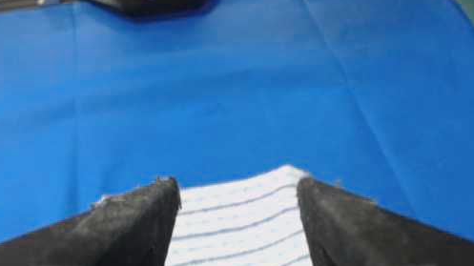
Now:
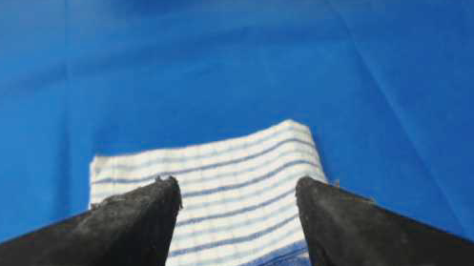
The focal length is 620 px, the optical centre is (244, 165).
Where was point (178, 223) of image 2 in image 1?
[181, 264]
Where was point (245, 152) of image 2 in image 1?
[245, 195]
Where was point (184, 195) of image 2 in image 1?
[187, 237]
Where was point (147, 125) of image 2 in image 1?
[152, 165]
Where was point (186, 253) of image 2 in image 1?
out of view
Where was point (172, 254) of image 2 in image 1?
out of view
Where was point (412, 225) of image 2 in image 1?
on the gripper
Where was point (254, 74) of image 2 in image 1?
[254, 117]
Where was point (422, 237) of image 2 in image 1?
on the gripper
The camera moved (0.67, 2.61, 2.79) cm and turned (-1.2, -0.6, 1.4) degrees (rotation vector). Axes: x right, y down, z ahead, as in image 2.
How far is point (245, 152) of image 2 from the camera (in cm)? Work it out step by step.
Same point in image 1: (245, 195)
Lens distortion: small
With the camera's turn undone = (245, 195) rotated by (1.2, 0.6, -1.4) degrees = (252, 182)
Parallax in y = 182 - 152 = 30 px
Pixels from centre = 182 - 165 = 17 px
Depth = (focal length × move down - pixels from centre × move ahead) / parallax = (620 × 2.61 - 17 × 2.79) / 30 = (1618.2 - 47.43) / 30 = 1570.77 / 30 = 52.4 cm
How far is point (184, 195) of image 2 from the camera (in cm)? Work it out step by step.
Same point in image 1: (187, 237)
Lens distortion: small
With the camera's turn undone = (187, 237) rotated by (1.2, 0.6, -1.4) degrees = (195, 225)
Parallax in y = 225 - 195 = 30 px
Pixels from centre = 225 - 165 = 60 px
Depth = (focal length × move down - pixels from centre × move ahead) / parallax = (620 × 2.61 - 60 × 2.79) / 30 = (1618.2 - 167.4) / 30 = 1450.8 / 30 = 48.4 cm
